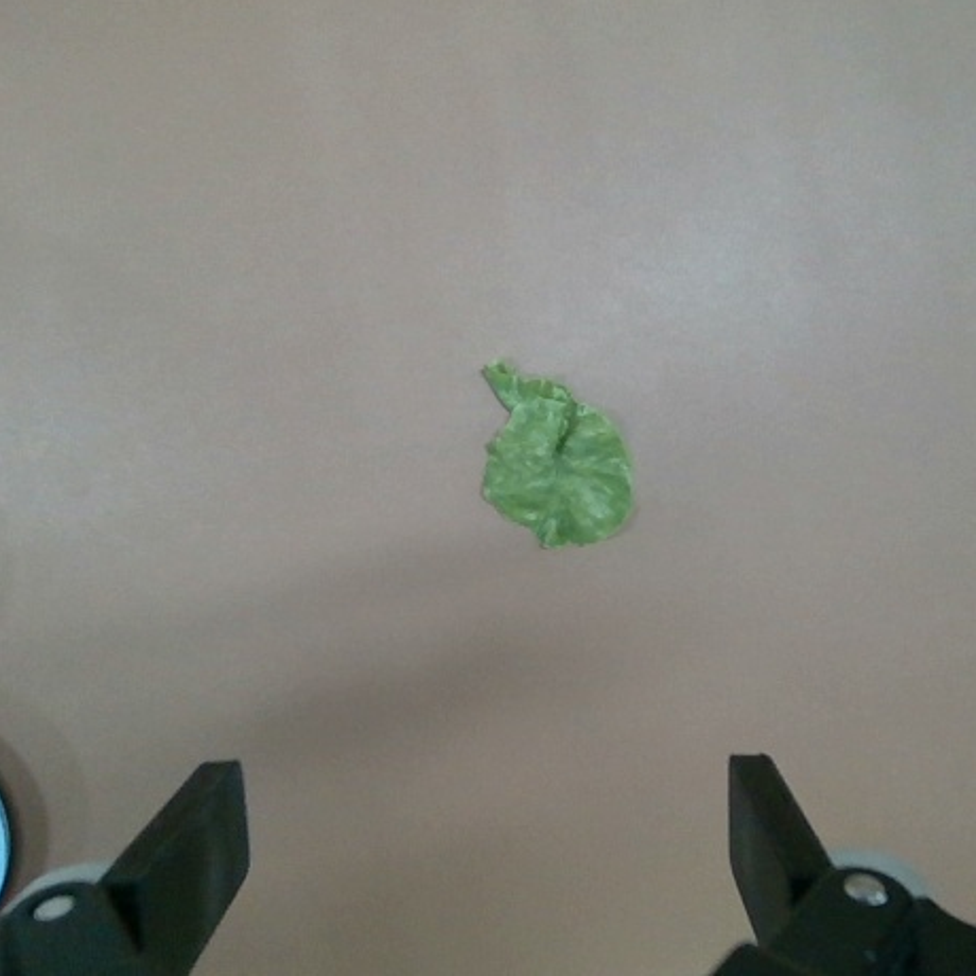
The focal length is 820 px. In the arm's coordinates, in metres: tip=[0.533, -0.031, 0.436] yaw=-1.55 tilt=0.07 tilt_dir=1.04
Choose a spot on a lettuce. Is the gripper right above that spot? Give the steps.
Lettuce: pixel (556, 465)
Where the gripper would land: (559, 504)
Gap right in the image ≈ -0.001 m
Gap up in the image ≈ 0.028 m
Image right, in the arm's axes = (cos(yaw), sin(yaw)) = (cos(-1.55), sin(-1.55)) = (0.021, -1.000)
Image up, in the arm's axes = (-sin(yaw), cos(yaw)) = (1.000, 0.021)
Move = gap right × image right + gap up × image up = -0.001 × (0.021, -1.000) + 0.028 × (1.000, 0.021) = (0.028, 0.002) m
Target = tip + move = (0.533, -0.031) + (0.028, 0.002) = (0.561, -0.029) m
Length of the move = √(0.028² + 0.002²) = 0.028 m
Lined up (within 0.02 m)? 0.028 ≥ 0.02, so no
